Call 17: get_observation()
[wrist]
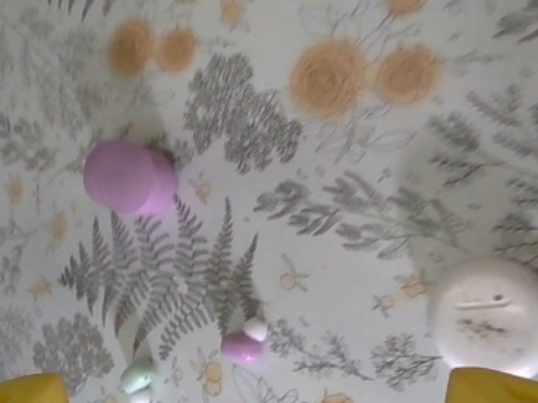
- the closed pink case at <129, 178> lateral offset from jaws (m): left 0.067
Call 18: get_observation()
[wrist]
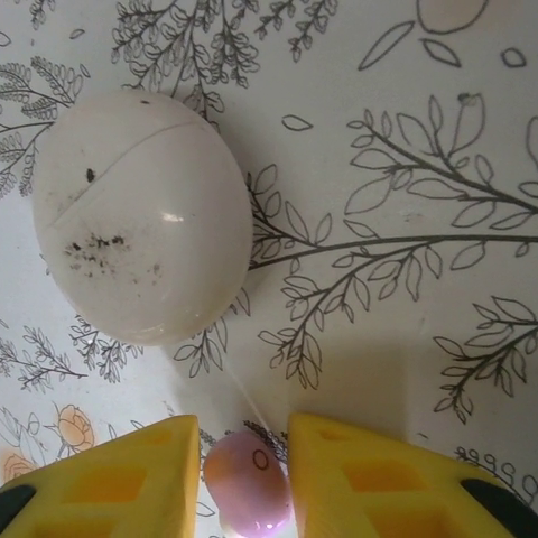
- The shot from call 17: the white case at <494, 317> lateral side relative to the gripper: right
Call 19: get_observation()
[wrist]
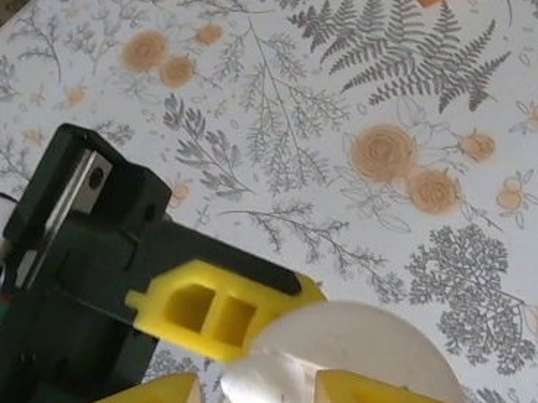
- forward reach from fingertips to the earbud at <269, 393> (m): 0.012
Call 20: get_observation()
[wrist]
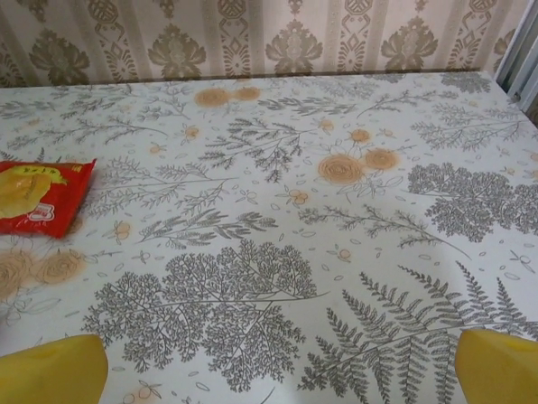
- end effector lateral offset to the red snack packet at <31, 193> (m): left 0.200
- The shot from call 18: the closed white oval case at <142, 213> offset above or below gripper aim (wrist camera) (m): up 0.050
